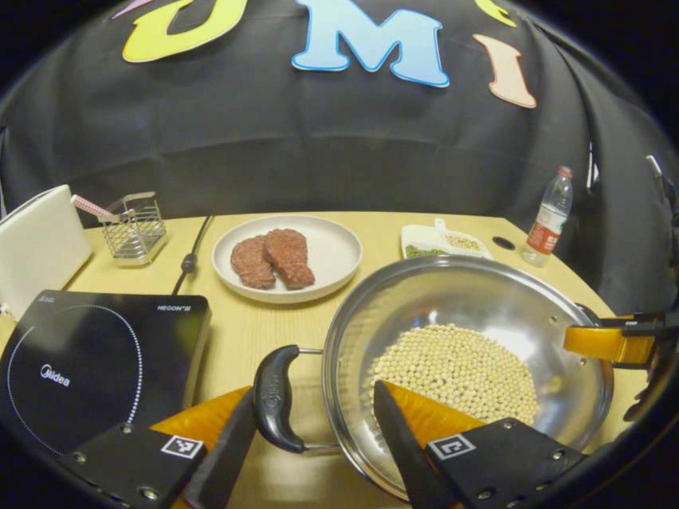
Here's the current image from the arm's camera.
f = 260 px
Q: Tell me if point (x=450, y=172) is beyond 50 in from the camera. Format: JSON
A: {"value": false}
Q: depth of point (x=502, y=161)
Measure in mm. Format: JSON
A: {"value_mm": 580}
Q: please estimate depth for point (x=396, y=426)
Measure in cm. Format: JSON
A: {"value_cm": 9.2}
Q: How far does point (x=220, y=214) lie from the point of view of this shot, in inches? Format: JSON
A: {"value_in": 21.7}
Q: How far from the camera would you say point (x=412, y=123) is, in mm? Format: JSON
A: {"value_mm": 510}
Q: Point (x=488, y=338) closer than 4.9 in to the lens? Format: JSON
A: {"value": false}
